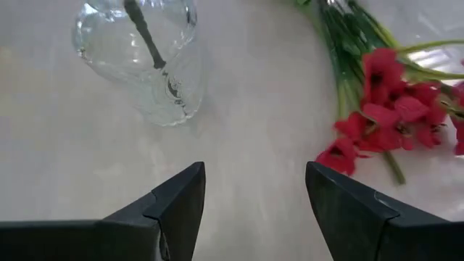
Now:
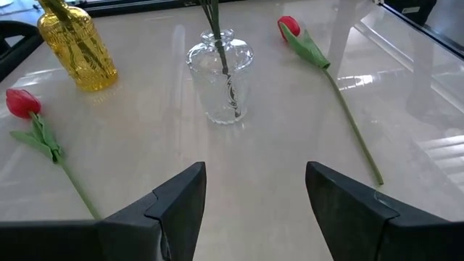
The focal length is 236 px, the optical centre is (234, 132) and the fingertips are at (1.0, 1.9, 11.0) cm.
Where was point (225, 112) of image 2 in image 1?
[168, 113]
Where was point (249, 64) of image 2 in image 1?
[193, 39]
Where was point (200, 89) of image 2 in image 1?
[117, 86]
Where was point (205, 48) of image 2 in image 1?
[107, 18]
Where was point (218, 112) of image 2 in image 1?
[159, 114]
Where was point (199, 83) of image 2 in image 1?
[112, 78]
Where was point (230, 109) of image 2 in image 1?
[176, 108]
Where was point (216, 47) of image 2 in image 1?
[128, 15]
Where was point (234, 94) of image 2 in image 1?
[177, 90]
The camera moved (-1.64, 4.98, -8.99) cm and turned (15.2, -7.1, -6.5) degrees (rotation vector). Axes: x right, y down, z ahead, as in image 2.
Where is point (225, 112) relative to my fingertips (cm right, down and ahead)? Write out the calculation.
In image 1: (168, 113)
Lens distortion: small
With the camera's turn undone = (168, 113) rotated by (-15.2, 7.1, 6.5) degrees = (197, 170)
Disparity in y = 170 - 112 = 58 px
Pixels from centre = 170 - 132 = 38 px
Depth = (focal length · move down - pixels from centre · move ahead) / disparity = (236 · 4.98 - 38 · (-8.99)) / 58 = (1175.28 - (-341.62)) / 58 = 1516.9 / 58 = 26.2 cm
Right of the camera = (x - centre x) · depth / focal length = (225 - 234) · 26.2 / 236 = -1.0 cm
Down from the camera = (y - centre y) · depth / focal length = (112 - 132) · 26.2 / 236 = -2.2 cm
Offset = (right, down, depth) - fingertips = (-1.0, -2.2, 26.2) - (1.0, 1.9, 11.0) = (-2.0, -4.1, 15.2) cm
Between the fingers? no
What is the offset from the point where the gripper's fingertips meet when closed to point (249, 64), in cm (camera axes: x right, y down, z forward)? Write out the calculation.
In image 1: (193, 39)
Lens distortion: small
With the camera's turn undone = (193, 39) rotated by (-15.2, 7.1, 6.5) degrees = (231, 104)
Disparity in y = 104 - 64 = 40 px
Pixels from centre = 104 - 132 = -28 px
Depth = (focal length · move down - pixels from centre · move ahead) / disparity = (236 · 4.98 - (-28) · (-8.99)) / 40 = (1175.28 - 251.72) / 40 = 923.56 / 40 = 23.1 cm
Right of the camera = (x - centre x) · depth / focal length = (249 - 234) · 23.1 / 236 = 1.5 cm
Down from the camera = (y - centre y) · depth / focal length = (64 - 132) · 23.1 / 236 = -6.7 cm
Offset = (right, down, depth) - fingertips = (1.5, -6.7, 23.1) - (1.0, 1.9, 11.0) = (0.5, -8.6, 12.1) cm
Between the fingers? no
